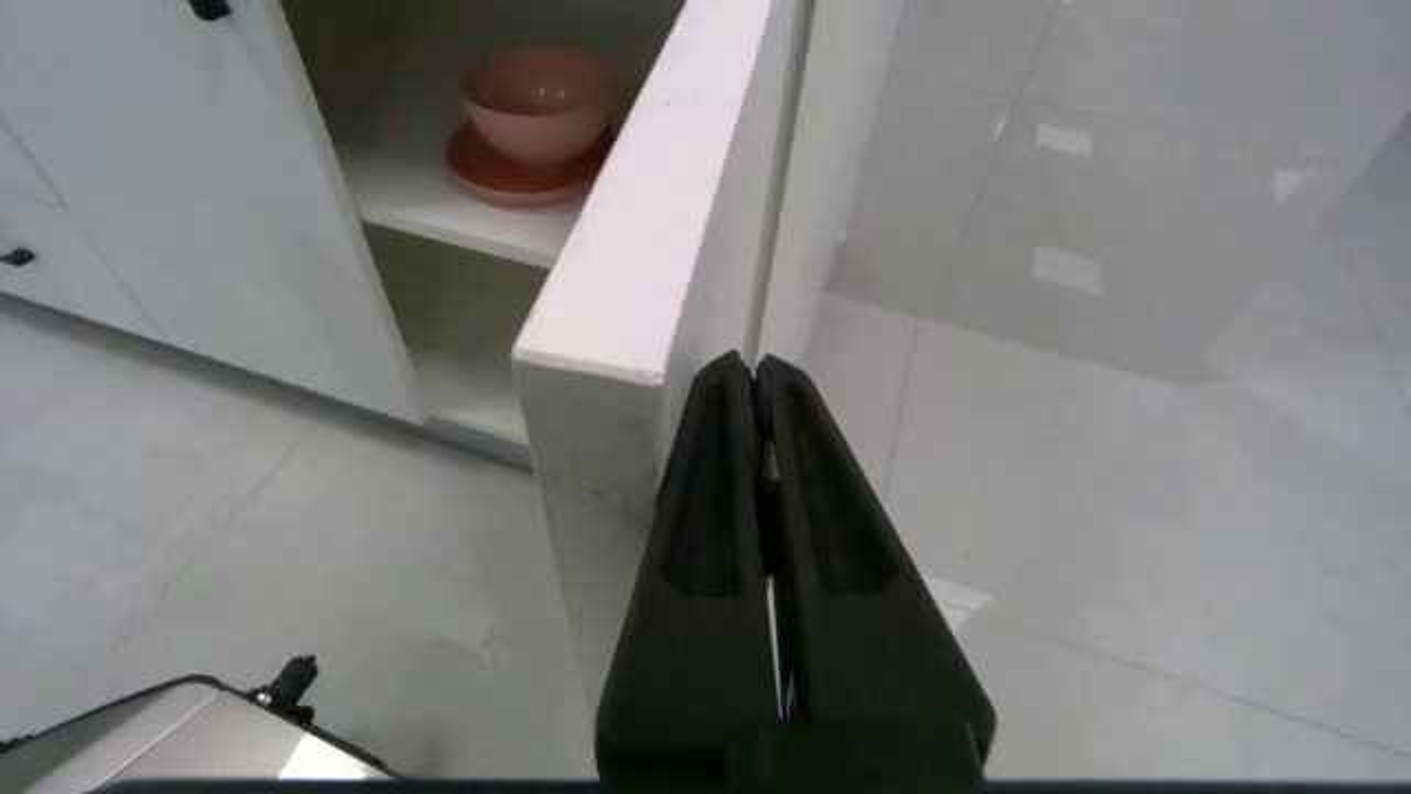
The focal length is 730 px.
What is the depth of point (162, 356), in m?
1.063
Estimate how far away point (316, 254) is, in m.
0.698
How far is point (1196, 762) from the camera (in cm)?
76.3
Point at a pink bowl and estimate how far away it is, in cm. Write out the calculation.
Pixel: (536, 98)
Edge pixels: (466, 106), (609, 106)
Size in pixels = 609 − 466 = 143 px
Real size ≈ 12.7 cm
Depth = focal length × real size / size in pixels = 730 × 12.7 / 143 = 64.8 cm
